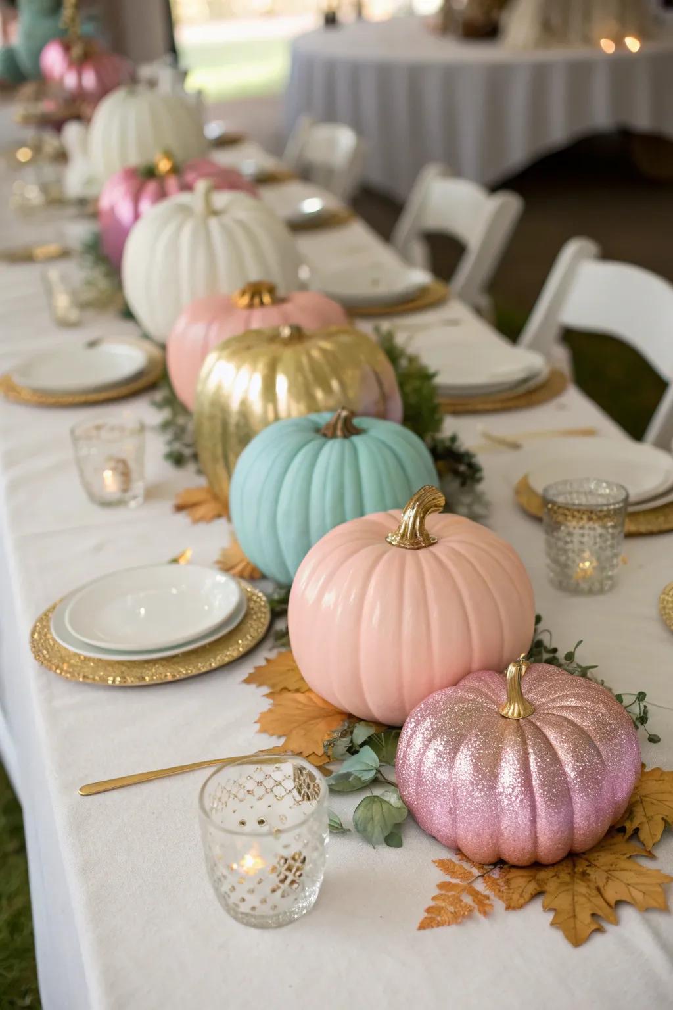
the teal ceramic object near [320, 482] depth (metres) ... 2.37
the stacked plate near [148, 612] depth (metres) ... 2.38
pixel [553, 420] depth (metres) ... 3.08
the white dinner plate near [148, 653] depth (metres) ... 2.28
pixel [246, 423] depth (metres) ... 2.60
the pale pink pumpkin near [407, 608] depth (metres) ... 2.08
